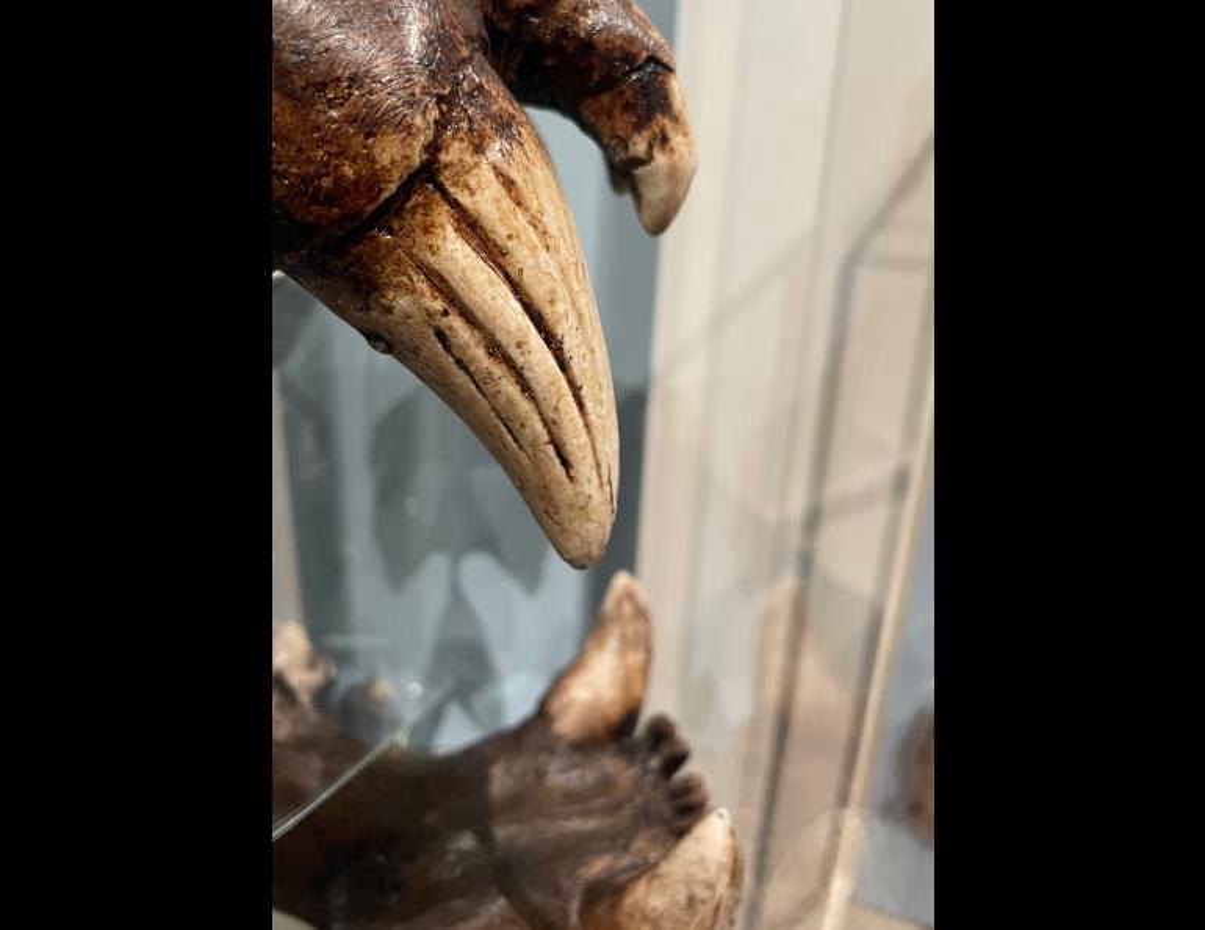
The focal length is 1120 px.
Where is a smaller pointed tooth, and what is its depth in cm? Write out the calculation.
Location: (604, 670)
Opposite edges: (575, 741), (639, 583)
Span in the image = √((639 - 575)² + (741 - 583)²) = 170 px
Real span ≈ 3.4 cm
Depth = focal length × real span / span in the image = 1120 × 3.4 / 170 = 22.4 cm
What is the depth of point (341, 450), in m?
0.286
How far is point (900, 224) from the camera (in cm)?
28.6
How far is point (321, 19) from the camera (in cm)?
11.8
